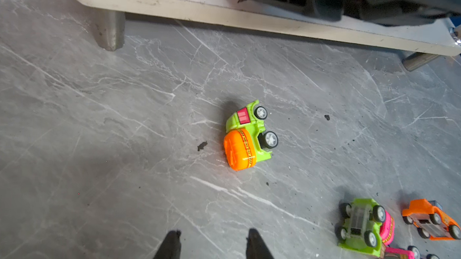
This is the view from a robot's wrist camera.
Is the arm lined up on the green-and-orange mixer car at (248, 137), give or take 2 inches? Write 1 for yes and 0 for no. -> 1
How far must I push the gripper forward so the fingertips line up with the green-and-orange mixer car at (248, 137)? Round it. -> About 8 centimeters along the axis.
